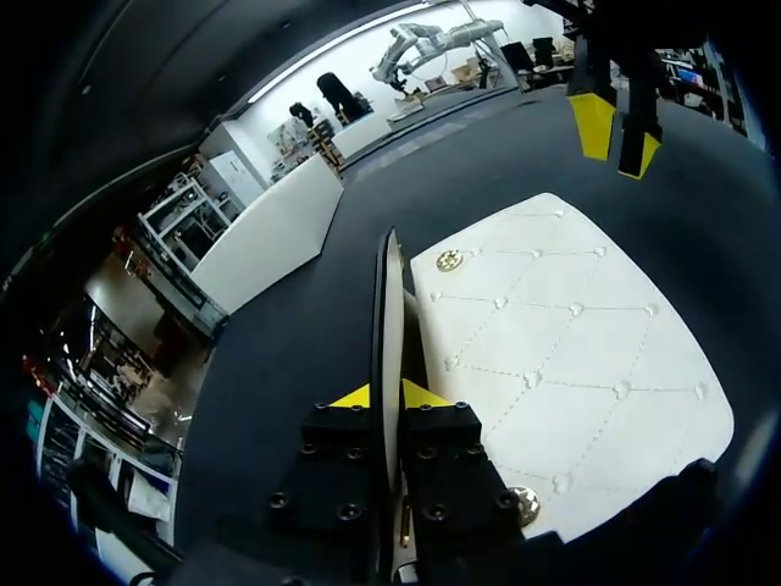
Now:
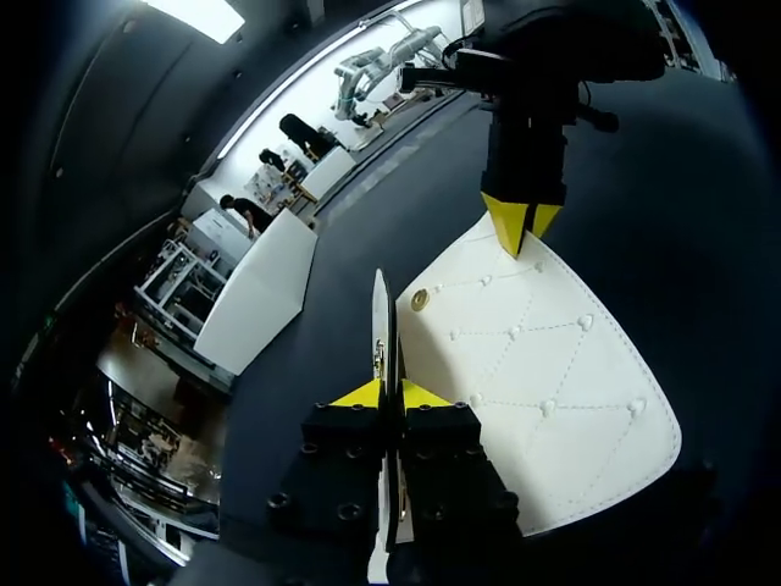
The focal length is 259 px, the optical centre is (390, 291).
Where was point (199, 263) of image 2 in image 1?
[207, 201]
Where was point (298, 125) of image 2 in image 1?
[336, 85]
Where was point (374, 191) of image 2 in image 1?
[411, 156]
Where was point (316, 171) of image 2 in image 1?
[346, 132]
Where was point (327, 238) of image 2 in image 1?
[355, 192]
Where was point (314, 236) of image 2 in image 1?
[340, 187]
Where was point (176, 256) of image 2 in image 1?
[185, 191]
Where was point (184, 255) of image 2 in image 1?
[194, 191]
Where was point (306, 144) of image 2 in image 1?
[340, 106]
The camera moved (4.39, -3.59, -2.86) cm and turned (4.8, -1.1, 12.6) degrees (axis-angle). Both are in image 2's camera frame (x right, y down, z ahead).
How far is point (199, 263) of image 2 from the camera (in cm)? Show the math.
Match in image 1: (207, 201)
Lens distortion: too large to triangulate
Depth by eye ≈ 363.5 cm
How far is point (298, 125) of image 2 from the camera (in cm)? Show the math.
Match in image 1: (336, 85)
Lens distortion: too large to triangulate
Depth by eye ≈ 391.5 cm
